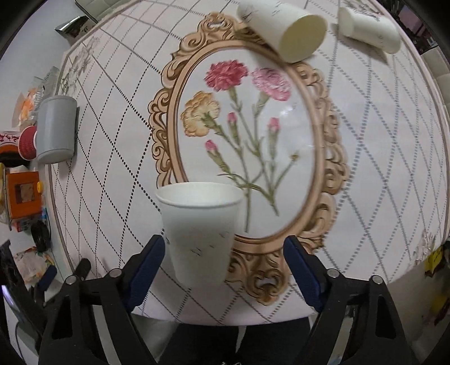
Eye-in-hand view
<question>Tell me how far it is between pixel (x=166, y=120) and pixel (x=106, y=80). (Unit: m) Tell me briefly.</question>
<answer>The distance of pixel (x=166, y=120) from pixel (x=106, y=80) is about 0.164m.</answer>
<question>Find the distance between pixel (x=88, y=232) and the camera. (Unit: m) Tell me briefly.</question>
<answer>From the lens, pixel (x=88, y=232) is about 0.225m away.</answer>
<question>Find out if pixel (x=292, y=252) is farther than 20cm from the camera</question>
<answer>no</answer>
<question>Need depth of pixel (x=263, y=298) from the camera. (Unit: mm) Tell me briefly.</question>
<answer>Pixel (x=263, y=298) appears at a camera distance of 182mm.</answer>
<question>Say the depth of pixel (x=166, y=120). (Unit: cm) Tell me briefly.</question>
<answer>In this image, the depth of pixel (x=166, y=120) is roughly 18.1cm.</answer>
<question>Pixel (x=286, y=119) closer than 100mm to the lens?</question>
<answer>no</answer>
